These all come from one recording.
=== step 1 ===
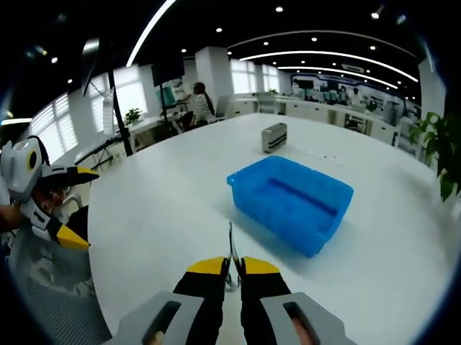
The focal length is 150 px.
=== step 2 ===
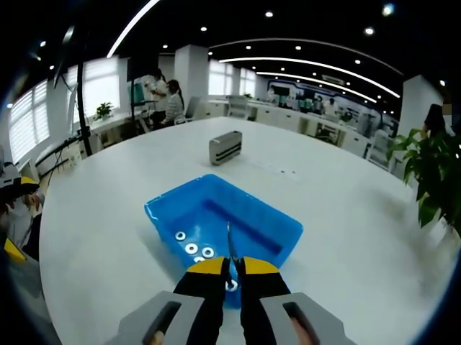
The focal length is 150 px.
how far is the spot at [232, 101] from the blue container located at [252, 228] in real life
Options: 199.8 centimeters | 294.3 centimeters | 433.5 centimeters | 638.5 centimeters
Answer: 294.3 centimeters
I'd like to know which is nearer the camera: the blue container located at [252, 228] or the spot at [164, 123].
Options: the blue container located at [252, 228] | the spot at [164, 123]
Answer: the blue container located at [252, 228]
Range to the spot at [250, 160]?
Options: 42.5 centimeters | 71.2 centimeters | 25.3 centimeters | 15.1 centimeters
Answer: 42.5 centimeters
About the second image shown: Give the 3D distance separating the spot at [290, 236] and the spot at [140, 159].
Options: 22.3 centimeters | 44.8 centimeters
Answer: 44.8 centimeters
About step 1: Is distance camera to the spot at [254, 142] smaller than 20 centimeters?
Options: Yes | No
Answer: No
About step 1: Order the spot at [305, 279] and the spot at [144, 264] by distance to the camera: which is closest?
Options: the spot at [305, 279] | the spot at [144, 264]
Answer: the spot at [305, 279]
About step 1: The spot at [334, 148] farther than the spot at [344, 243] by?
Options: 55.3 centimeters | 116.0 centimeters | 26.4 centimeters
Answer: 26.4 centimeters
